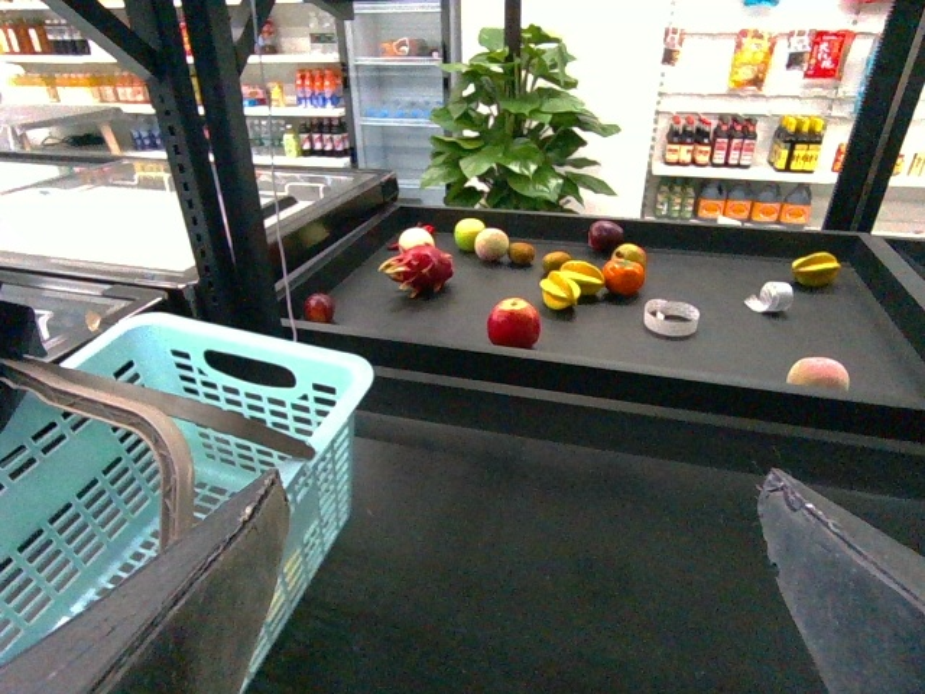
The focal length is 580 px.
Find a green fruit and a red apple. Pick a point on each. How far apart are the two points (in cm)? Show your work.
Green fruit: at (467, 230), depth ≈ 140.0 cm
Red apple: at (512, 318), depth ≈ 97.8 cm
Gap across the image ≈ 25.1 cm
Depth gap = 140.0 - 97.8 = 42.2 cm
Total distance = √(gap across the image² + depth gap²) = √(25.1² + 42.2²) = 49.1 cm
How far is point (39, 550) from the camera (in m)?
0.495
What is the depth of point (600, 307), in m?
1.130
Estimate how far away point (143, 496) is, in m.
0.582
